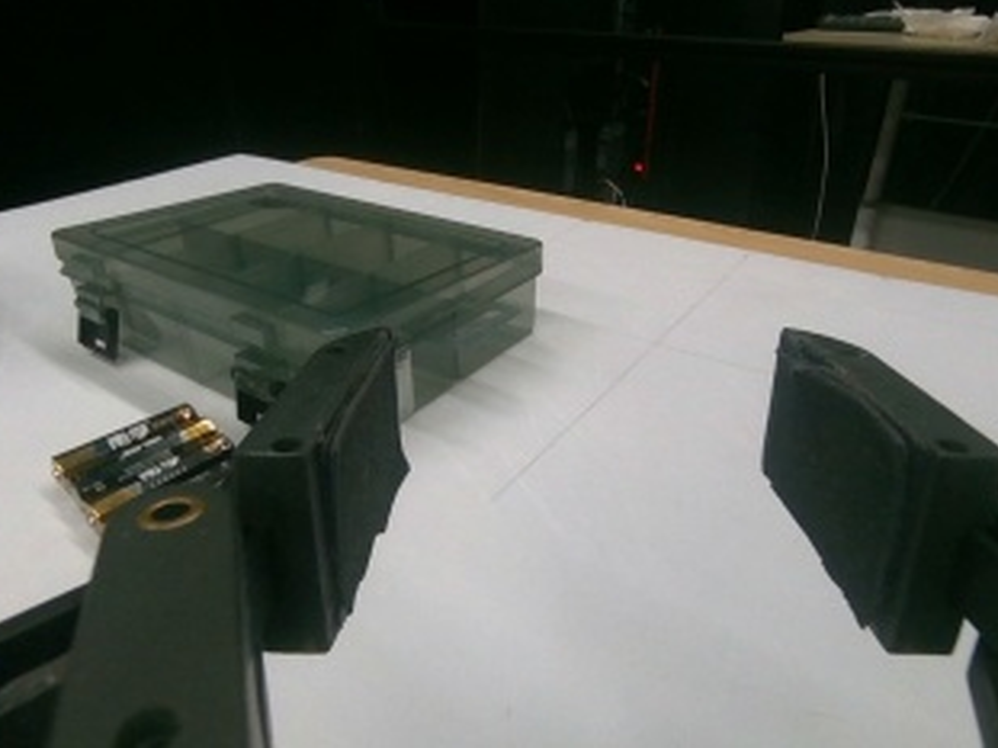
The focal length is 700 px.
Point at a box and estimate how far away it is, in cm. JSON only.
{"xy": [226, 280], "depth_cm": 27.4}
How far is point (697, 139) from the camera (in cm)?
182.8
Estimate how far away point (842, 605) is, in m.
0.20
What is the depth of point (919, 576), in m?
0.07
